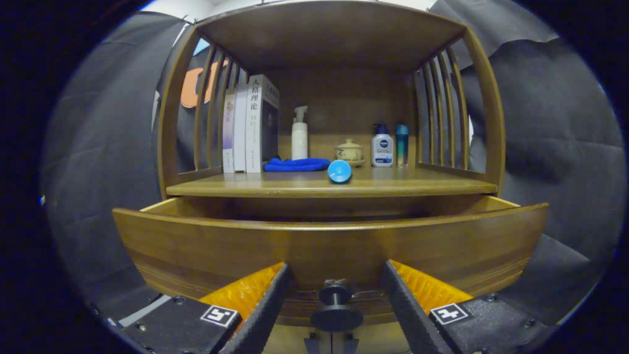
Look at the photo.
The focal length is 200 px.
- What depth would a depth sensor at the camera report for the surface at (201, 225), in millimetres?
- ~141 mm
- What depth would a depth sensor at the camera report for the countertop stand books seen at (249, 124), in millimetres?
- ~415 mm
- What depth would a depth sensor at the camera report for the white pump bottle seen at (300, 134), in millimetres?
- ~522 mm
